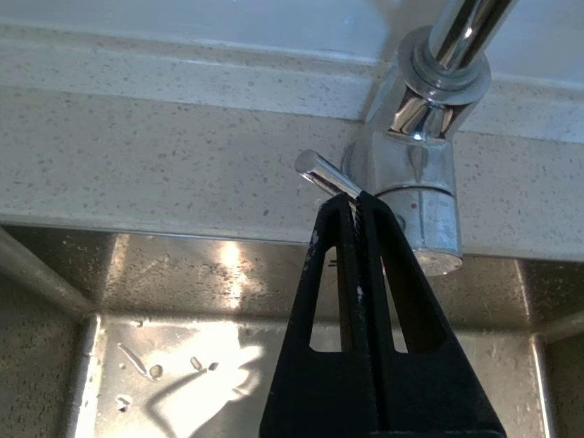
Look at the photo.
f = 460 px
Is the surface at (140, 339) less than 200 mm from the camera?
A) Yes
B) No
B) No
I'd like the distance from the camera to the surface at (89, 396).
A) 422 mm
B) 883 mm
A) 422 mm
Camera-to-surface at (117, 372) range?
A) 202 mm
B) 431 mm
B) 431 mm
